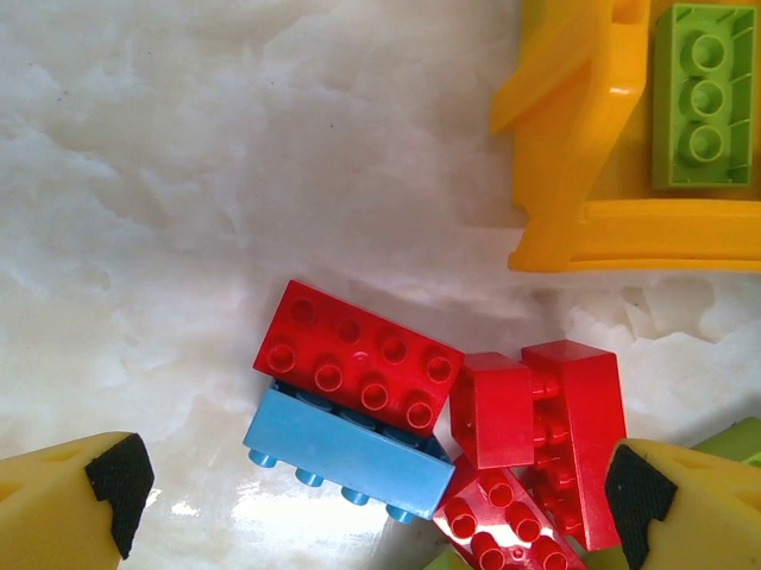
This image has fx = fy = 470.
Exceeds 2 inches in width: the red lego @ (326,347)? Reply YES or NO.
NO
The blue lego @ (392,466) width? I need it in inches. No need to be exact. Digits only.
1
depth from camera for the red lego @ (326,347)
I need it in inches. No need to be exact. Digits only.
6
